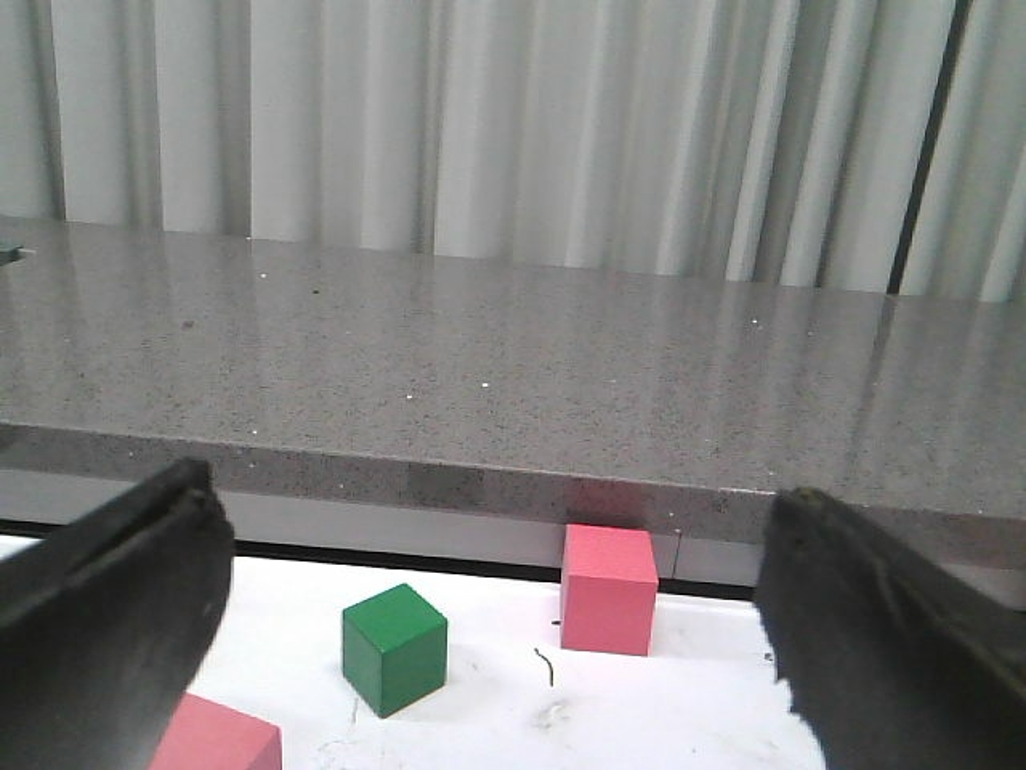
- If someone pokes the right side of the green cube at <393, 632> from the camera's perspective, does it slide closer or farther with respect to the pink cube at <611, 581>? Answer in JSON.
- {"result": "farther"}
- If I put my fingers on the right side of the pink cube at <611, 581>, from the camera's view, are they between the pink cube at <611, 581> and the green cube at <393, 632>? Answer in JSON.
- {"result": "no"}
